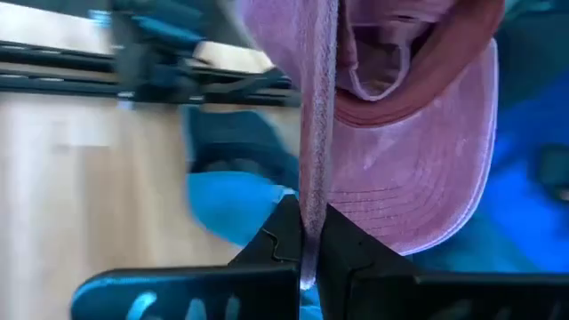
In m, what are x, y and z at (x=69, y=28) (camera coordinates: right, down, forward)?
(-0.349, -0.215, 0.458)

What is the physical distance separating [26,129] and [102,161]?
0.303 feet

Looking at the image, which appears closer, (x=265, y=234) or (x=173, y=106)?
(x=265, y=234)

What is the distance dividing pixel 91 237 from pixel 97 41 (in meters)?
0.335

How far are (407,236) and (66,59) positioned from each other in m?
0.503

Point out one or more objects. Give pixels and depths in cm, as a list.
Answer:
- maroon hat (309,233): 8.1 cm

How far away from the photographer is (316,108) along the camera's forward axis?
73 millimetres

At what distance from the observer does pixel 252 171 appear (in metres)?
0.468

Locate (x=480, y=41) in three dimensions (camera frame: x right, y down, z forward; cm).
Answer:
(10.9, -6.8, 16.0)

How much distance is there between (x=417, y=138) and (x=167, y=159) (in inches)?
13.78

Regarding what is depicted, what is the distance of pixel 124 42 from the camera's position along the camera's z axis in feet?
1.346

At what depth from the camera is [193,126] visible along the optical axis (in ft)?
1.379

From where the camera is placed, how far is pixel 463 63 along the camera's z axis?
166mm

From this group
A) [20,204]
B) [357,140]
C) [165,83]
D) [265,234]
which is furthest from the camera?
[165,83]

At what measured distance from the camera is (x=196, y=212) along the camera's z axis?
1.222ft

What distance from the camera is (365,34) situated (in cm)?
16.3

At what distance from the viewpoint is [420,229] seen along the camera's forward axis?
166 millimetres

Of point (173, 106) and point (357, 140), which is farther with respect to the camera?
point (173, 106)
